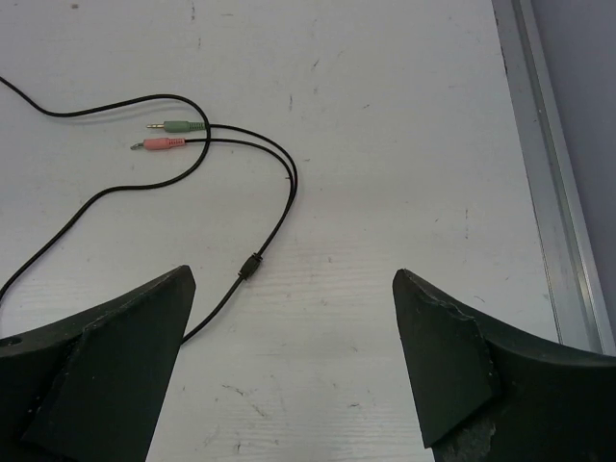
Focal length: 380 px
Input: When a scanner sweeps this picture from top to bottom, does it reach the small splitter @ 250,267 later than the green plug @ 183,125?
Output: yes
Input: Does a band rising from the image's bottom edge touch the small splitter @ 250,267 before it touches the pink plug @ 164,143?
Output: yes
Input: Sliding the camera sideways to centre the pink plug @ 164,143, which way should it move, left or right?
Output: left
